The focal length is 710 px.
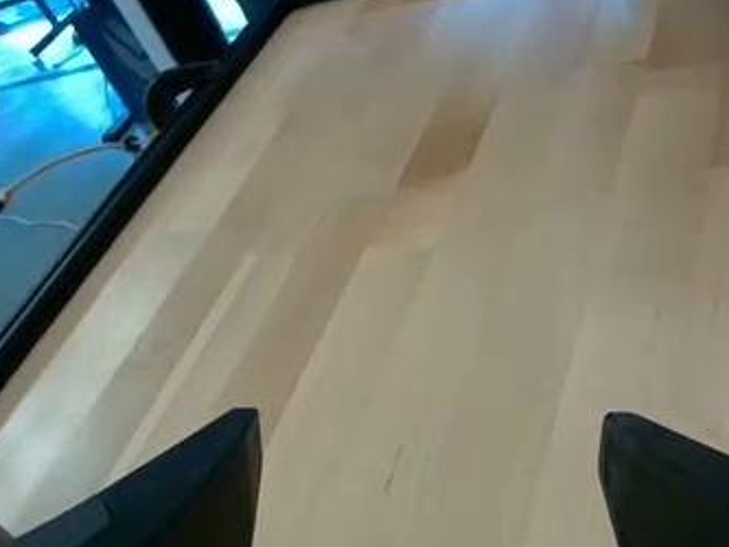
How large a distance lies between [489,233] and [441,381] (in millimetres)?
104

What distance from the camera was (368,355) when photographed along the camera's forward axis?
37.8 centimetres

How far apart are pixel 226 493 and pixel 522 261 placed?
0.318 metres

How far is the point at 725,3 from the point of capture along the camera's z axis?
480 millimetres

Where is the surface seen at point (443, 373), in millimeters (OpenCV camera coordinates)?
(39, 50, 351)

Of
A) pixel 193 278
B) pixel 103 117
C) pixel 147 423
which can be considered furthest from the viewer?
pixel 103 117

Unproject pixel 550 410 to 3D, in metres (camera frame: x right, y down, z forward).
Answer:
(0.082, 0.061, 0.313)

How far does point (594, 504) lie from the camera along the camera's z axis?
27.5cm

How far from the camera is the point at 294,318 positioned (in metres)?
0.423

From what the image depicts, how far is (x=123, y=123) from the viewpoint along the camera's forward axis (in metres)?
3.209

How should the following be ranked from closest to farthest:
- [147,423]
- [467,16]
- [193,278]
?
1. [147,423]
2. [193,278]
3. [467,16]

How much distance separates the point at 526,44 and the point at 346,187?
0.175 meters

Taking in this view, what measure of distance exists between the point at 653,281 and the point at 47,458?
357 mm

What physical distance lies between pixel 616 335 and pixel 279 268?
22.1cm

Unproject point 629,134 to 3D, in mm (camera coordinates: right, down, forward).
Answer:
(155, -81, 424)

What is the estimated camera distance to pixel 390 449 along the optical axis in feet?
1.085

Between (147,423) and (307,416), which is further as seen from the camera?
(147,423)

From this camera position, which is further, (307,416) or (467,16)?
(467,16)

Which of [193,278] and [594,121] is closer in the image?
[594,121]

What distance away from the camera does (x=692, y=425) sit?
0.930 feet

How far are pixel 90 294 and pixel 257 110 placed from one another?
0.727ft

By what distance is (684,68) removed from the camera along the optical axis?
1.468 ft

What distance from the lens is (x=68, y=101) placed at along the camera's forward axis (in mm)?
3685
